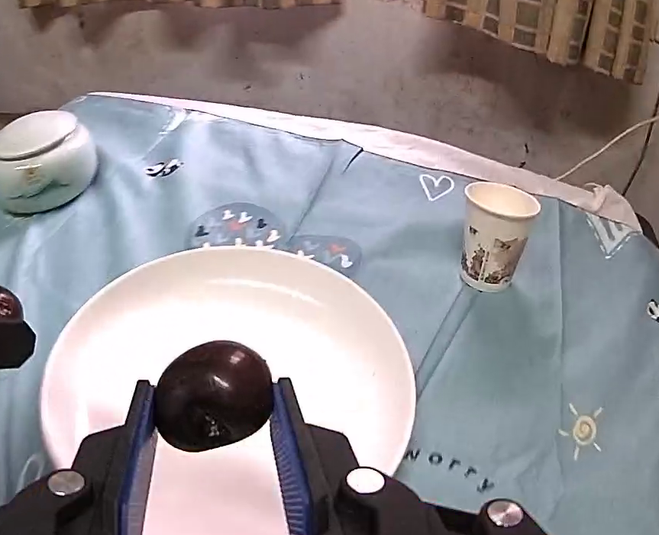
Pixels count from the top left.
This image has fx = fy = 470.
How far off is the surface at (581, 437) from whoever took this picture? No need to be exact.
About 31 centimeters.

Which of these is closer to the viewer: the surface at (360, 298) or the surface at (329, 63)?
The surface at (360, 298).

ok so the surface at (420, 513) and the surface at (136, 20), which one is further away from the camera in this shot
The surface at (136, 20).

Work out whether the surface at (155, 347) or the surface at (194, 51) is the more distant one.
The surface at (194, 51).

